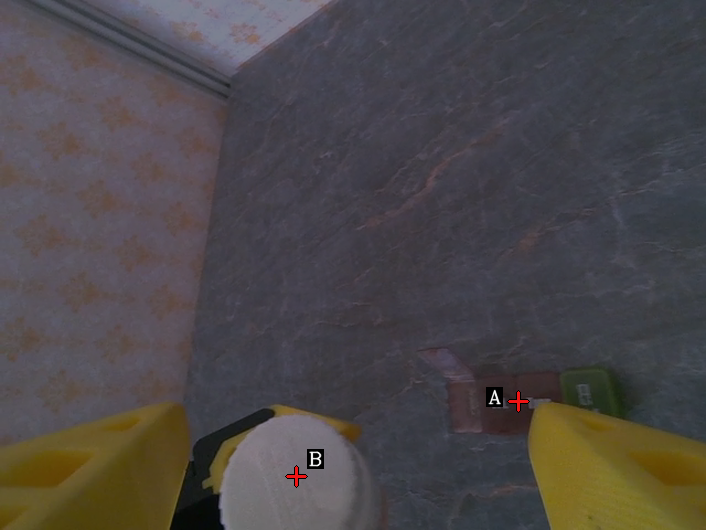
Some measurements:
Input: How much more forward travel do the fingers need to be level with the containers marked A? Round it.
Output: Roughly 6in.
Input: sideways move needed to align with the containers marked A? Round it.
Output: Right 4in.
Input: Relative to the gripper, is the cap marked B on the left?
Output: Yes.
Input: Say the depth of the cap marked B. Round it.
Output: Roughly 5in.
